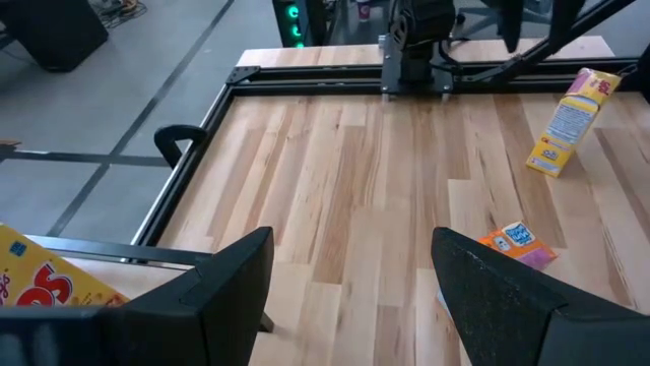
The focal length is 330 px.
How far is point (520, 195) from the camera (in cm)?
44.8
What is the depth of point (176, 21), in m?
3.241
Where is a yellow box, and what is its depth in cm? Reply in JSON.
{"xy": [574, 122], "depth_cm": 38.9}
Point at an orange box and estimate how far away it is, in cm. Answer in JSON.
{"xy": [518, 244], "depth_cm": 27.5}
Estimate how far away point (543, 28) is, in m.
2.026
